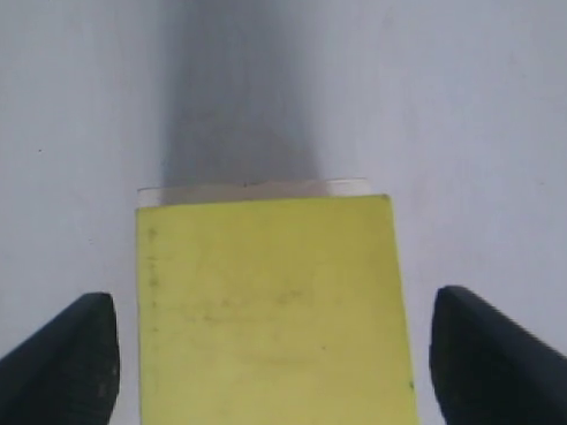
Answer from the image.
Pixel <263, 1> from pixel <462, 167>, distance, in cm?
around 13.0 cm

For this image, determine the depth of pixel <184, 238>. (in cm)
around 12.6 cm

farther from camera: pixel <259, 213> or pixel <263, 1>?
pixel <263, 1>

